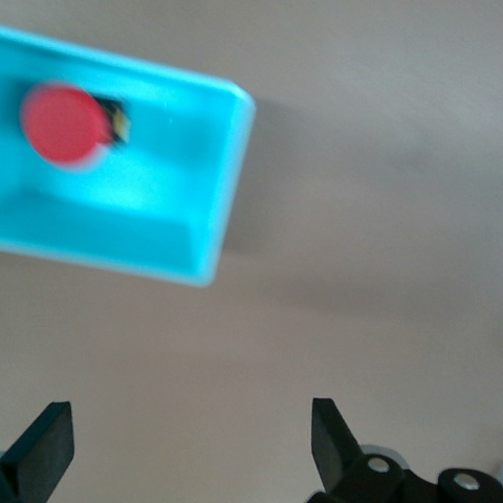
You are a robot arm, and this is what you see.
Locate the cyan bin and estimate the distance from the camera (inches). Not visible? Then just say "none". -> <91, 225>, 10.4 in
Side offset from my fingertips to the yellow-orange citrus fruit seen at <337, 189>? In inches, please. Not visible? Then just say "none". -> none
